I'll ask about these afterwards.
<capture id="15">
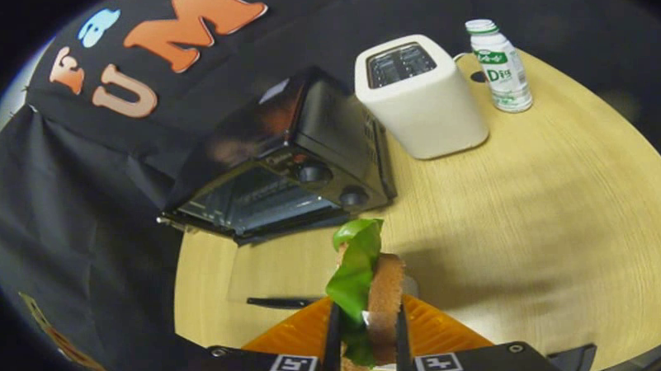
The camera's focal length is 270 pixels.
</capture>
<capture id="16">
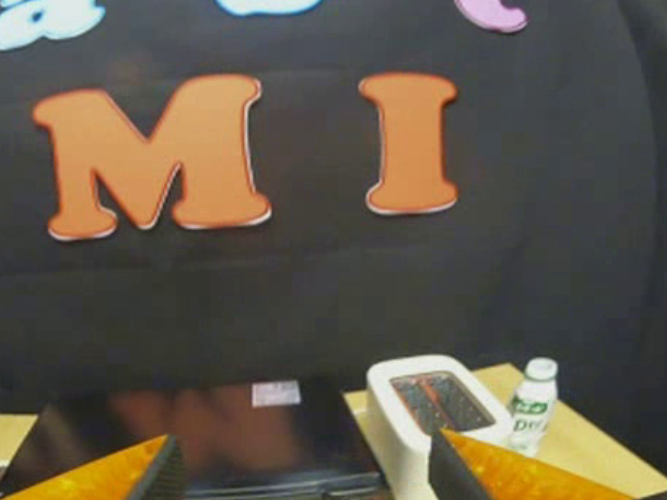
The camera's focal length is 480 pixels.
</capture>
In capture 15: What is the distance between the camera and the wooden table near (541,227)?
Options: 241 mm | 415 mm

241 mm

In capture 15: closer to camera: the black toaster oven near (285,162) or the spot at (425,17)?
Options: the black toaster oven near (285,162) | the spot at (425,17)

the black toaster oven near (285,162)

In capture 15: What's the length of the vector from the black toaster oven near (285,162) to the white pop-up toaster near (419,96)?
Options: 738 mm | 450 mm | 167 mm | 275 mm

167 mm

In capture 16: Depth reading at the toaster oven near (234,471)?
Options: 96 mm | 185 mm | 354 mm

354 mm

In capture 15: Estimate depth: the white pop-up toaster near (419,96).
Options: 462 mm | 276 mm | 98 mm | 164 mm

276 mm

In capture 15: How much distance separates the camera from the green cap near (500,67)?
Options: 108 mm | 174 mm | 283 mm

283 mm

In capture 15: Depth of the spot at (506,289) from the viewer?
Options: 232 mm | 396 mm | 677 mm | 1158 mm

232 mm

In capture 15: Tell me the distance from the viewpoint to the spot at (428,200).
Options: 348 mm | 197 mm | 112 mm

348 mm

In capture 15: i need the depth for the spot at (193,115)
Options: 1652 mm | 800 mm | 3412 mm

800 mm

